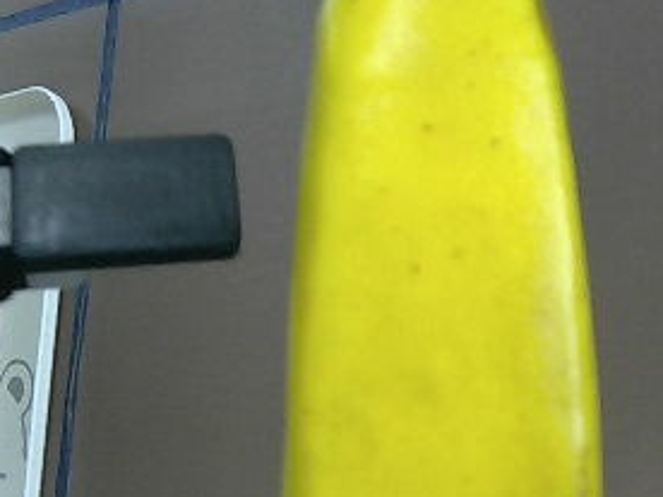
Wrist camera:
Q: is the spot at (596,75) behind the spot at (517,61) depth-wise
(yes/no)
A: Yes.
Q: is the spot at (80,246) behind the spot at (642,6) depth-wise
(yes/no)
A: No.
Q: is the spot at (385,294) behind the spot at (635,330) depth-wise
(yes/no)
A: No.
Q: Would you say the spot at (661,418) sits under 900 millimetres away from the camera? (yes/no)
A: Yes.
